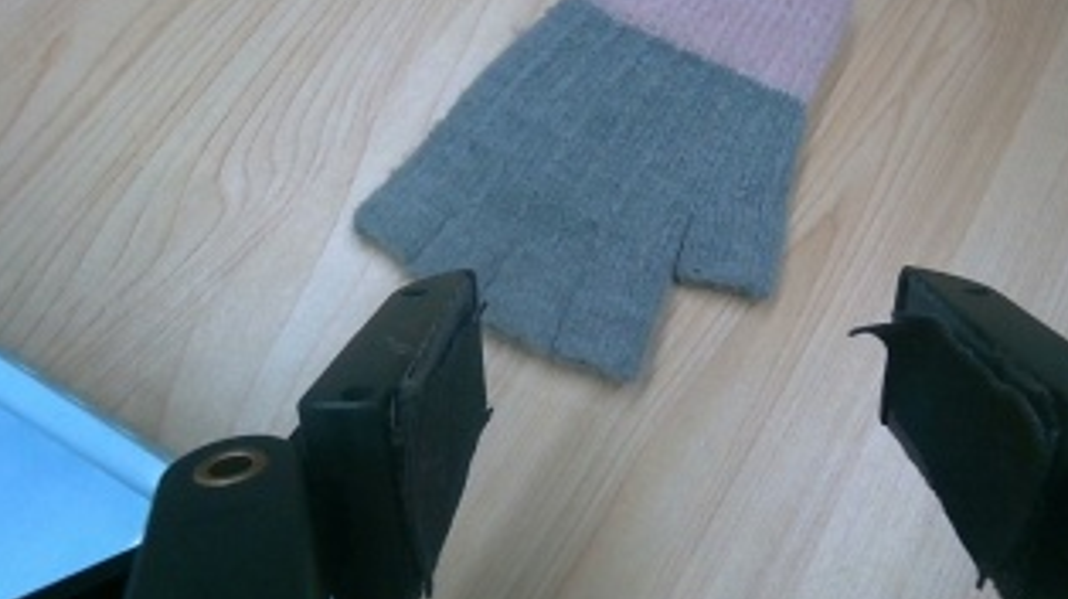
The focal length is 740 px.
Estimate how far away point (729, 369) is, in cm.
21.1
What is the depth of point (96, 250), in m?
0.21
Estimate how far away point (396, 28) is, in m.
0.24
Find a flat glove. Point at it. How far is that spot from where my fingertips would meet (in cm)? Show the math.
Where the fingertips would meet: at (702, 350), depth ≈ 11.2 cm
Flat glove: at (630, 185), depth ≈ 21.6 cm
Ahead = object depth - fingertip depth = 21.6 - 11.2 = 10.4 cm
Right of the fingertips ≈ -1.1 cm
Down from the fingertips ≈ -4.6 cm
Straight-line distance = sqrt(ahead^2 + right^2 + down^2) = sqrt(10.4^2 + (-1.1)^2 + (-4.6)^2) = 11.4 cm
